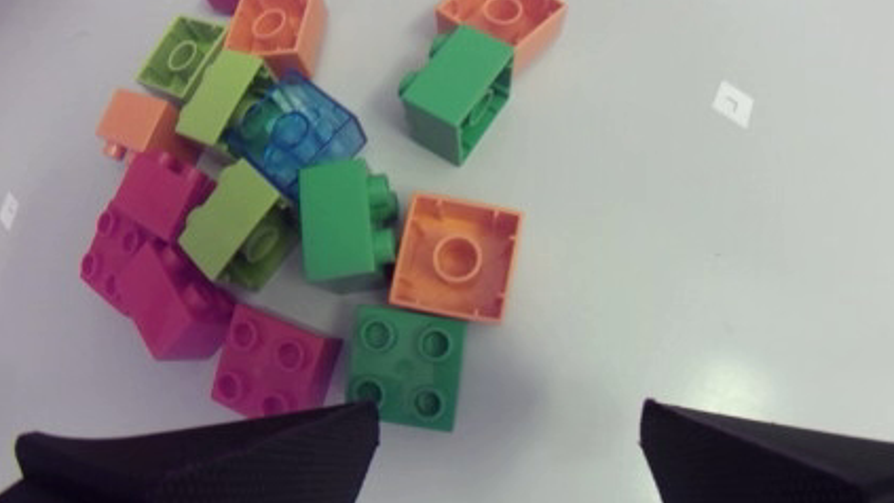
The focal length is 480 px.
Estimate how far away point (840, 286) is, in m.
0.161
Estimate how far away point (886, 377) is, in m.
0.159
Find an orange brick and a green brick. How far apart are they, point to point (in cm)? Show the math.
Orange brick: pixel (457, 250), depth: about 13.3 cm
Green brick: pixel (457, 91), depth: about 12.4 cm
Gap in the image plane: about 4.4 cm
Depth gap = 13.3 - 12.4 = 0.9 cm
Total distance = sqrt(gap in the image plane^2 + depth gap^2) = sqrt(4.4^2 + 0.9^2) = 4.5 cm
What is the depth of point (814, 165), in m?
0.166
